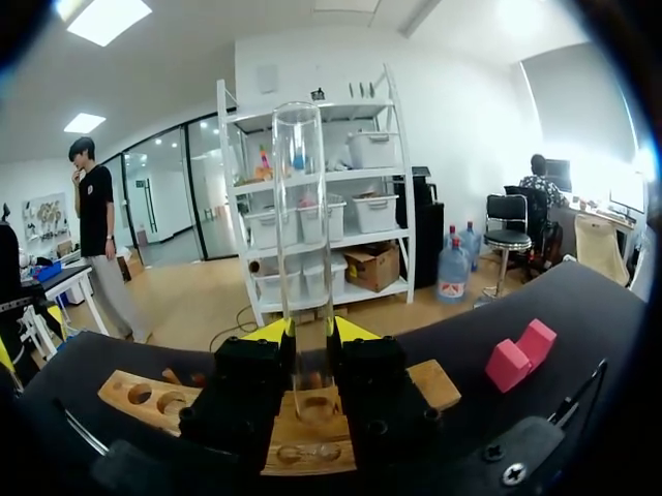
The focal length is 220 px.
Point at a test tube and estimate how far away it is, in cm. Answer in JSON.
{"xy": [300, 186], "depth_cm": 9.6}
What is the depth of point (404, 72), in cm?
147.9
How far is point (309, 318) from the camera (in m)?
0.09
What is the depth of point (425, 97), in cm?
154.5
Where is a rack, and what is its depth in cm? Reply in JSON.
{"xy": [244, 126], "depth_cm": 139.2}
